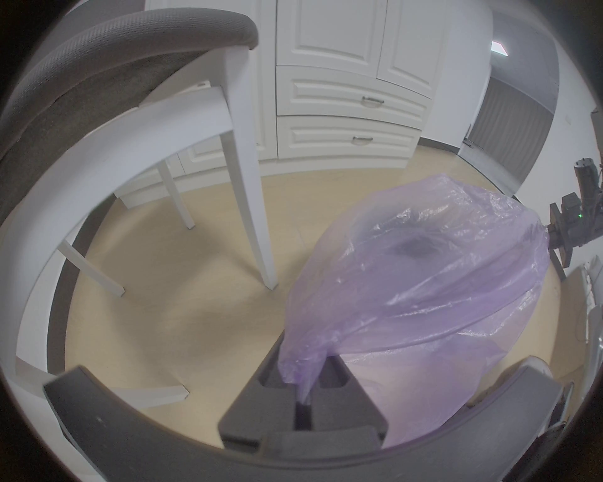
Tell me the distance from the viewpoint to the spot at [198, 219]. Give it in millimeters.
Around 527 mm.
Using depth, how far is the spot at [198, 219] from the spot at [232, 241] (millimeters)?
Around 193 mm.
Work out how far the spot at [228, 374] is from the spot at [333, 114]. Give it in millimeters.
Around 873 mm.
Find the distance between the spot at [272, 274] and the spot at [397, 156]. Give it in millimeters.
Around 937 mm.
